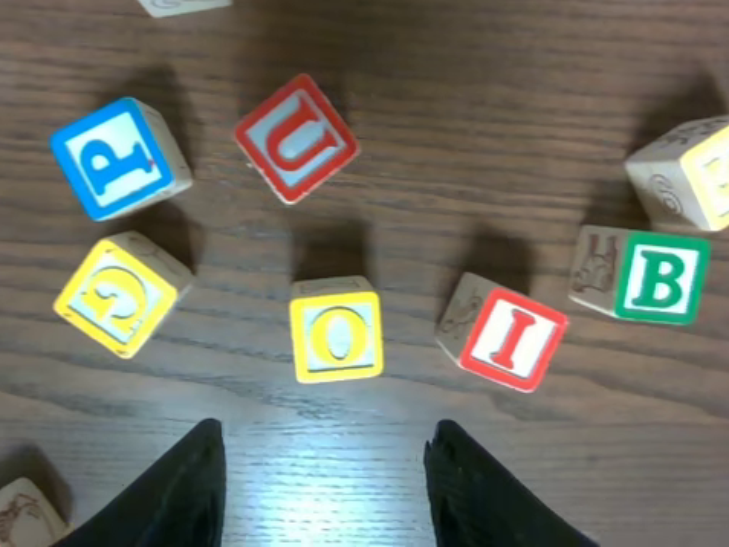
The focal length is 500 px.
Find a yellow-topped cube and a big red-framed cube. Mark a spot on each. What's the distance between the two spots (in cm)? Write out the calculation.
Yellow-topped cube: pixel (335, 309), depth ~ 16.4 cm
Big red-framed cube: pixel (294, 135), depth ~ 15.5 cm
Gap across the image ~ 5.6 cm
Depth gap = 16.4 - 15.5 = 0.9 cm
Distance = sqrt(gap across the image**2 + depth gap**2) = sqrt(5.6**2 + 0.9**2) = 5.7 cm
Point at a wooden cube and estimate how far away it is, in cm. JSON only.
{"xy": [708, 173], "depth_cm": 16.1}
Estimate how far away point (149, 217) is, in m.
0.186
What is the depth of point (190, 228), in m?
0.188
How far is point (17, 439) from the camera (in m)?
0.198
